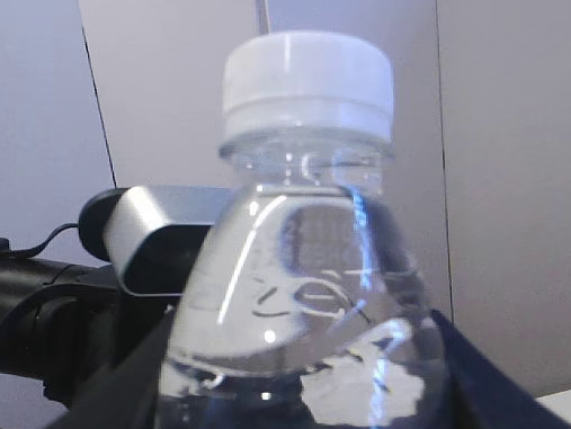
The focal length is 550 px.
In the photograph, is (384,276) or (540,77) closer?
(384,276)

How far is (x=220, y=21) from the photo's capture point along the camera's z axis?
105.6 centimetres

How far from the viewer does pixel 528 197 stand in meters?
1.303

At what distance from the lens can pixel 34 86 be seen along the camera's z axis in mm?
1030

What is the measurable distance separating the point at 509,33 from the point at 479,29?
7.0cm

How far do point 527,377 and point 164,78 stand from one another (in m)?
1.165

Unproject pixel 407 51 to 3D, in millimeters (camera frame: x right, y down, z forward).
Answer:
(261, -350, 1174)

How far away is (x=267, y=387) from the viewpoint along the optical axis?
0.079m

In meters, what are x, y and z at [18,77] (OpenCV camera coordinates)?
(-0.480, -0.248, 1.021)

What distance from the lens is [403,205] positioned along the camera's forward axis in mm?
1278

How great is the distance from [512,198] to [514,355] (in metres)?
0.422

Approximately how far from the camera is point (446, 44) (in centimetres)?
118.5

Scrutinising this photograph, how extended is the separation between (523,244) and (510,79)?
1.322ft

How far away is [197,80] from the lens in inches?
42.47

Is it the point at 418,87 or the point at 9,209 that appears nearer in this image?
the point at 9,209

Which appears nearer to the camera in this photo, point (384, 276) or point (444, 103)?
point (384, 276)

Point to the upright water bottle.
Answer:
(303, 298)

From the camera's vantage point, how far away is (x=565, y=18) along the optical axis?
1192mm
